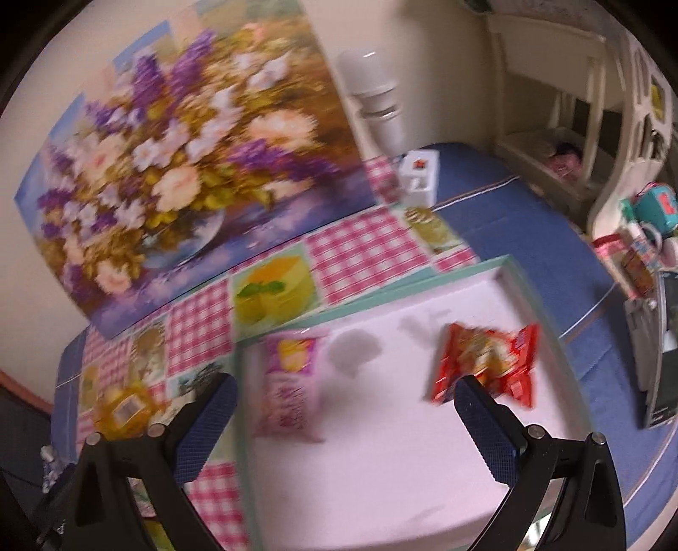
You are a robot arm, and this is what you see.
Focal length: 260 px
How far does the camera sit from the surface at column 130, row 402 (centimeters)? 22.6 cm from the camera.
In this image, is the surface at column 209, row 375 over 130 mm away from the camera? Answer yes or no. yes
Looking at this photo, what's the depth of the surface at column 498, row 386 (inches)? About 6.1 in.
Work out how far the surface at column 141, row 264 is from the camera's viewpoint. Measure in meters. It's 0.310 m away.
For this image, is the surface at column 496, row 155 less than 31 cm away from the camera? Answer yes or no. no
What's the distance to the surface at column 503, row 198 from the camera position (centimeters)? Looks like 29.7 cm.
